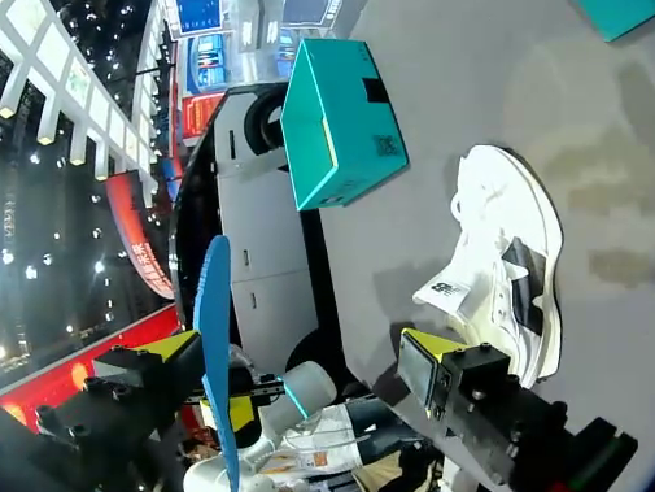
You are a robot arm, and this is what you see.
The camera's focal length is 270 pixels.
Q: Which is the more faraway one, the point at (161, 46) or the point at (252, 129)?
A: The point at (161, 46) is deeper.
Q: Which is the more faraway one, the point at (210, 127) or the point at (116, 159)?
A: The point at (116, 159) is deeper.
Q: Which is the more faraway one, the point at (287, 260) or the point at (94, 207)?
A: The point at (94, 207) is deeper.
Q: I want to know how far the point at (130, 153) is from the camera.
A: Roughly 4.96 metres.
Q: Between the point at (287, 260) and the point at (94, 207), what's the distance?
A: Just about 4.80 metres.
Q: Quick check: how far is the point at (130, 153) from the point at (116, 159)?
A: That's roughly 0.38 metres.
